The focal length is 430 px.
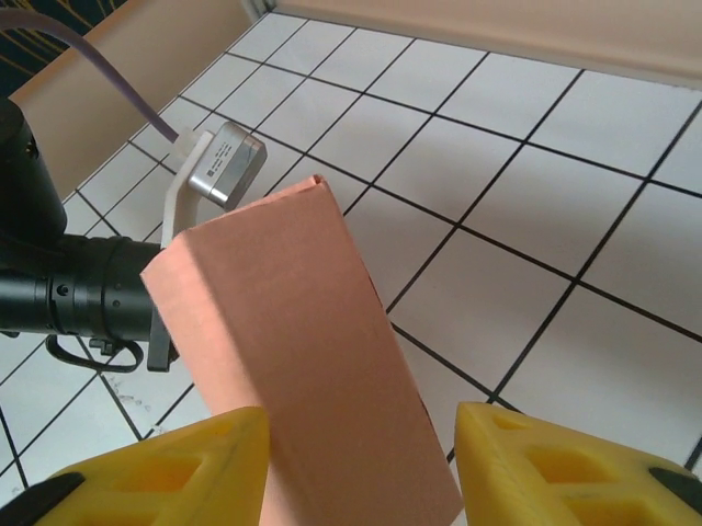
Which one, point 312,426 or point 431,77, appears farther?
point 431,77

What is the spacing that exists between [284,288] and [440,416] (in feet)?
0.706

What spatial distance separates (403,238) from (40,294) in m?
0.256

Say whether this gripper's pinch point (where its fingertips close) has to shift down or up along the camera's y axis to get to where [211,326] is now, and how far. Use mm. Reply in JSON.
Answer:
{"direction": "up", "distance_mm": 21}

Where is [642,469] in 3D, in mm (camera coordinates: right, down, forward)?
(42, 29, 62)

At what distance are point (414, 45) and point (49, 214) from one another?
0.437m

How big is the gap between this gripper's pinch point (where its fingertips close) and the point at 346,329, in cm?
2.8

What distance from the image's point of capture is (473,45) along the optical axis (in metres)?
0.467

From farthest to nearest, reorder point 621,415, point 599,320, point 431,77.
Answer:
point 431,77 > point 599,320 > point 621,415

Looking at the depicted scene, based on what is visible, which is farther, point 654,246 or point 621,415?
point 654,246

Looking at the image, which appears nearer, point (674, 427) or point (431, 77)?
point (674, 427)

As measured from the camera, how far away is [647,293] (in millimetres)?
280

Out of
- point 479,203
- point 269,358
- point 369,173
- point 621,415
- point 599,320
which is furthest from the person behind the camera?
point 369,173

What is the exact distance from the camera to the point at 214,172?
0.227 meters

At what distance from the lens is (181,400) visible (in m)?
0.363

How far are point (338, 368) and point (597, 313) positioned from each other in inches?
9.45

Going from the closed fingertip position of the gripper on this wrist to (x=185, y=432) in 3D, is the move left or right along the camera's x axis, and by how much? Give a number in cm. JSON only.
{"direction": "left", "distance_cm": 3.2}

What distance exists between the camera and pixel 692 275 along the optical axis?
27.6 cm

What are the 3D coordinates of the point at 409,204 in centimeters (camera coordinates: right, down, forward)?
(5.2, -5.6, 38.6)

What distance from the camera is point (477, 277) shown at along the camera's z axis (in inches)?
12.88

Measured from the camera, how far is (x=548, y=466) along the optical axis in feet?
0.233

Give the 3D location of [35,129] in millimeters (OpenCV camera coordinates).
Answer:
(-434, -190, 591)

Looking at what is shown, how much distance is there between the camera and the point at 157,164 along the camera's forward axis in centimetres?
56.6

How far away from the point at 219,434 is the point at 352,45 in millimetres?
566

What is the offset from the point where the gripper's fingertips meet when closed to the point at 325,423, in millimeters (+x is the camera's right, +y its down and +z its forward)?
(-8, 4, 15)

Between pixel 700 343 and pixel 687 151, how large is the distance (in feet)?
0.500

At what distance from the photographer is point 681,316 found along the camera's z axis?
0.874 feet
